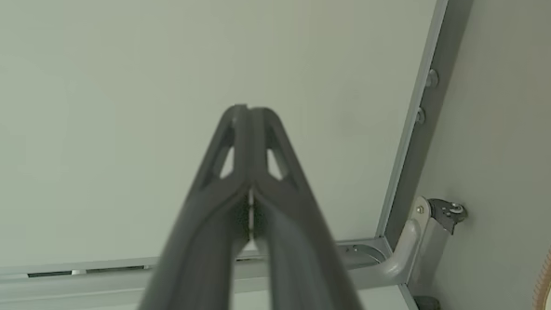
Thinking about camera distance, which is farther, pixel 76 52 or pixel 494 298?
pixel 494 298

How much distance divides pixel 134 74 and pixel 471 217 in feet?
2.202

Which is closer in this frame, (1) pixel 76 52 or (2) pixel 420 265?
(1) pixel 76 52

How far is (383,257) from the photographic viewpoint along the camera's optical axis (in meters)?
1.140

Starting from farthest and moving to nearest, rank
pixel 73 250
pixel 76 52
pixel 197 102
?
pixel 73 250
pixel 197 102
pixel 76 52

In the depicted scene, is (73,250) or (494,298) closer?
(494,298)

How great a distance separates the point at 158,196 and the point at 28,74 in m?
0.351

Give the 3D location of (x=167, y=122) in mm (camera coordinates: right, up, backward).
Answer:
(-202, 61, -836)

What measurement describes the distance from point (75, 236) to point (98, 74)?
0.392 metres

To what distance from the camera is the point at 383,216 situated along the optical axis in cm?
110.9

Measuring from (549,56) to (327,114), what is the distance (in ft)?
1.223

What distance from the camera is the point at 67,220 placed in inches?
36.31

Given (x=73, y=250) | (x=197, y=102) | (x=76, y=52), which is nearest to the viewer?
(x=76, y=52)

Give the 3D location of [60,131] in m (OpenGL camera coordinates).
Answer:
(-0.392, 0.042, -0.798)

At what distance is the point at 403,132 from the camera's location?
3.135 feet

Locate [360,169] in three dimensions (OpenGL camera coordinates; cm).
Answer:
(17.9, -3.0, -100.1)

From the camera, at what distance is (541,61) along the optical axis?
692 millimetres

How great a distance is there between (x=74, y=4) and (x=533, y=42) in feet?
2.308

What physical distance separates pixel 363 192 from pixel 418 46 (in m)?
0.355

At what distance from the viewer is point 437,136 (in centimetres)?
98.6

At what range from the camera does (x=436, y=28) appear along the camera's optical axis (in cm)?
81.7

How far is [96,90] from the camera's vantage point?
767 mm

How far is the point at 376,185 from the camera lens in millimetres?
1042
